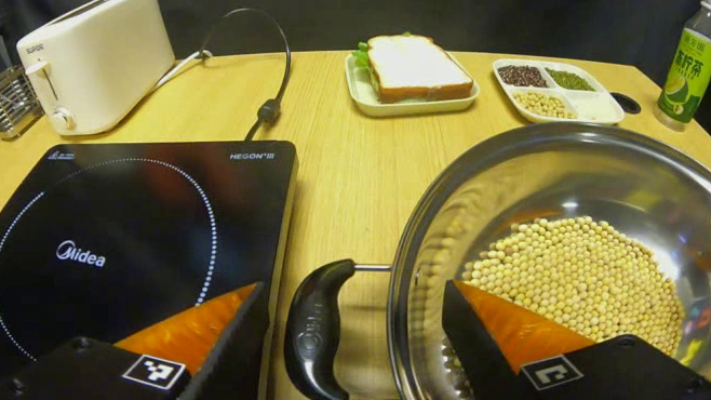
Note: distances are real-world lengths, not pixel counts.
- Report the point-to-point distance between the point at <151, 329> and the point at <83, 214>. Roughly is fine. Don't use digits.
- One hundred forty millimetres
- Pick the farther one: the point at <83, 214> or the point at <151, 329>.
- The point at <83, 214>
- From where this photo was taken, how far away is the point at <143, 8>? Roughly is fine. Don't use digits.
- Three hundred fifteen millimetres
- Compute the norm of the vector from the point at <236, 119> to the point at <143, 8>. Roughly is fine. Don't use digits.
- Two hundred thirty-three millimetres
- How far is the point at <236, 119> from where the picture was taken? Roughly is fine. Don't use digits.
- Three hundred thirty-two millimetres
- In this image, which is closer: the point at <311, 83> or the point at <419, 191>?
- The point at <419, 191>
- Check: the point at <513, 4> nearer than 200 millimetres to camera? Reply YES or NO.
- NO
